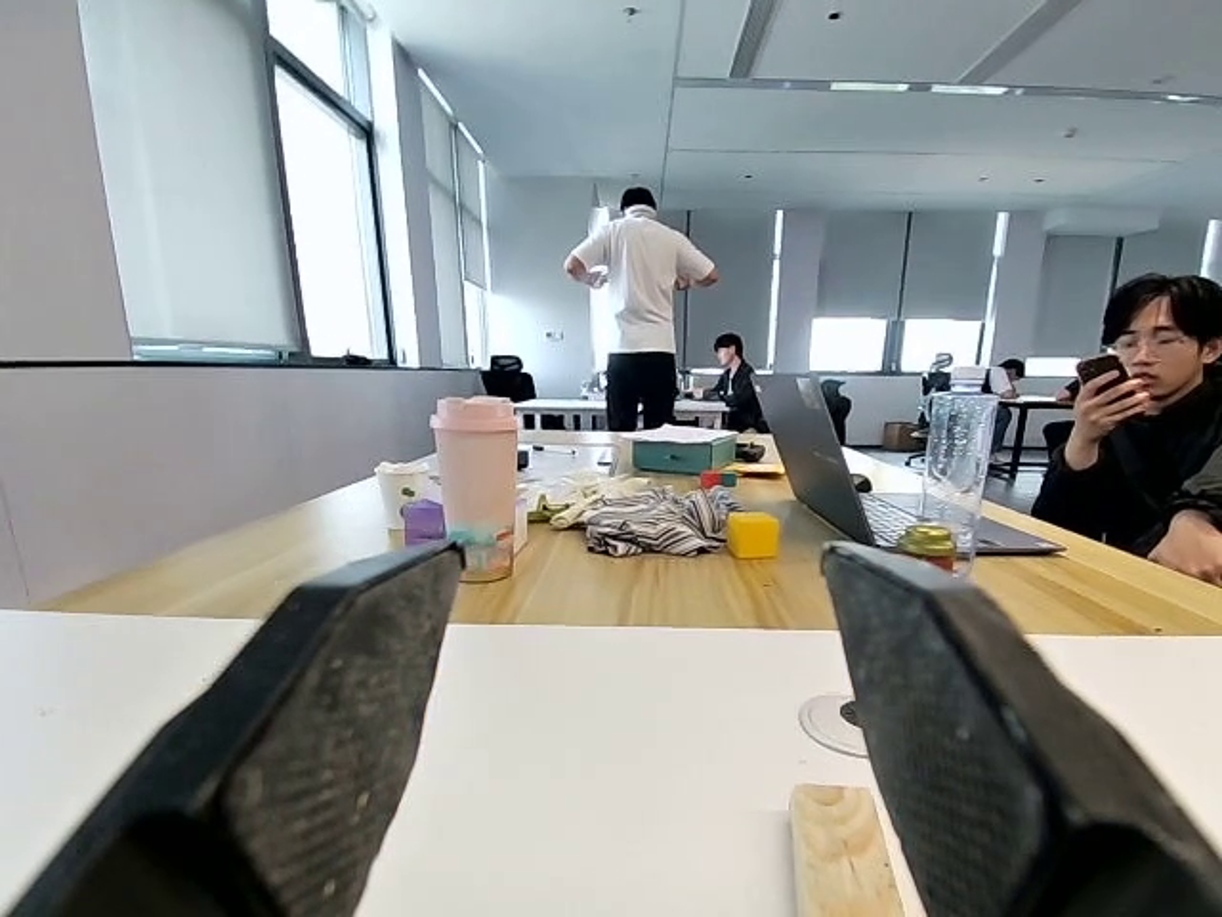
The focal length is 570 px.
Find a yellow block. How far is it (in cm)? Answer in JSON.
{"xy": [753, 533], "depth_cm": 62.9}
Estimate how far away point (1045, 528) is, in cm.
77.3
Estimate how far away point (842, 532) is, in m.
0.727
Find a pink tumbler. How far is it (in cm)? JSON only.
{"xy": [472, 428], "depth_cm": 53.5}
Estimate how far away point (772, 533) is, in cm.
63.0
